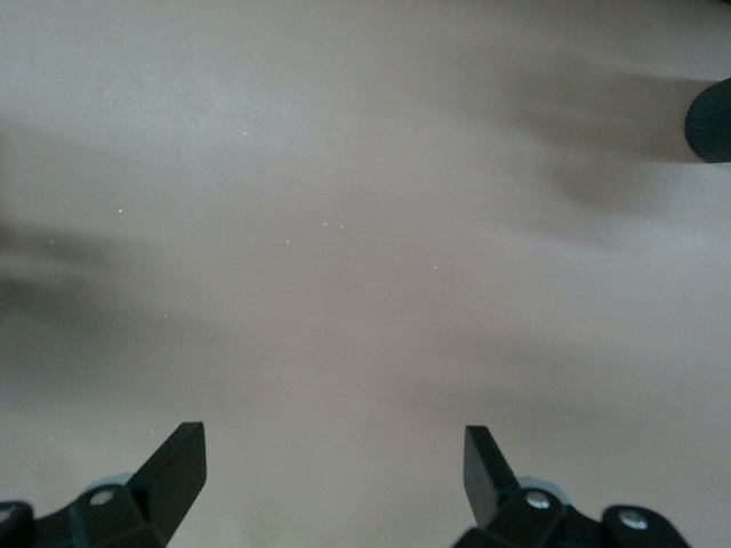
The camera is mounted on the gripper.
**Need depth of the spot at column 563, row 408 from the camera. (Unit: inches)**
23.4 inches from the camera.

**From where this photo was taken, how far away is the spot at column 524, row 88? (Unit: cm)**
Looks like 52.8 centimeters.

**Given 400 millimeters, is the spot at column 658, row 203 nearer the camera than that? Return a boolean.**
False

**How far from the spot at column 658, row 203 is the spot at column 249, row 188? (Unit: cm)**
~51.2 centimeters

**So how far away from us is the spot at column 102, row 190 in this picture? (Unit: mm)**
Roughly 564 millimeters.

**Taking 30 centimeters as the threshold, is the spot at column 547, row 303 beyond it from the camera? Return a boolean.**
True

